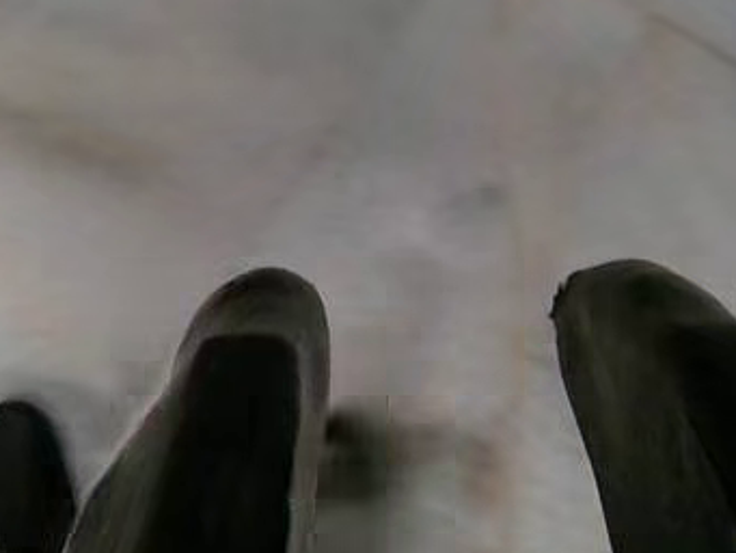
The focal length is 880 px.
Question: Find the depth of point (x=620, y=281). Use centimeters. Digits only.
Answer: 9.3

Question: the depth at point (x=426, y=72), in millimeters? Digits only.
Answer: 632

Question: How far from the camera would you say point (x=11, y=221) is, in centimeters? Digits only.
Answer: 64.5

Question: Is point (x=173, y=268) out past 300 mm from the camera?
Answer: Yes.

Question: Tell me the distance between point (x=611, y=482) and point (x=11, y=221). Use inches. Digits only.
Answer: 24.9

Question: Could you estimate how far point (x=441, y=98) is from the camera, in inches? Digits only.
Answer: 24.9

